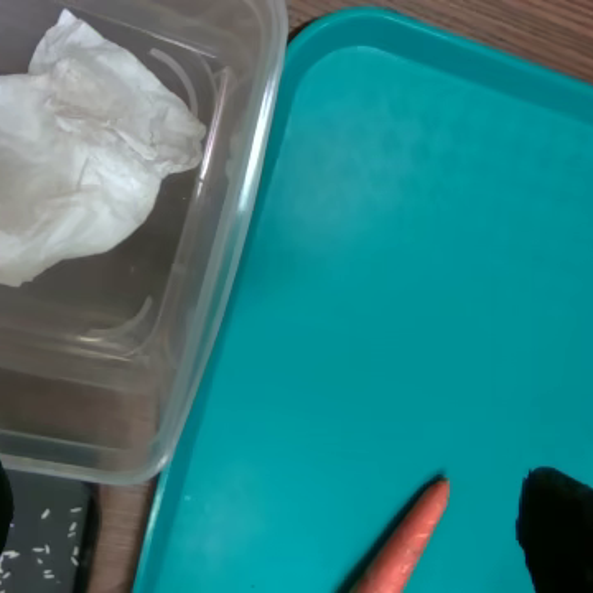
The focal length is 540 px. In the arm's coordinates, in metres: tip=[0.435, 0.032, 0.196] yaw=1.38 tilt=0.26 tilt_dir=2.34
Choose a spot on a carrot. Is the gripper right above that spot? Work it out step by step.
Carrot: pixel (409, 544)
Where the gripper would land: (223, 327)
Offset right in the picture ≈ 0.118 m
Offset up in the picture ≈ -0.169 m
Picture right, in the arm's axes = (cos(yaw), sin(yaw)) = (cos(1.38), sin(1.38)) = (0.190, 0.982)
Picture up, in the arm's axes = (-sin(yaw), cos(yaw)) = (-0.982, 0.190)
Move = offset right * picture right + offset up * picture up = 0.118 * (0.190, 0.982) + (-0.169) * (-0.982, 0.190) = (0.188, 0.084) m
Target = tip + move = (0.435, 0.032) + (0.188, 0.084) = (0.623, 0.116) m
Distance to move = sqrt(0.188^2 + 0.084^2) = 0.206 m
Lined up (within 0.02 m)? 0.206 >= 0.02, so no
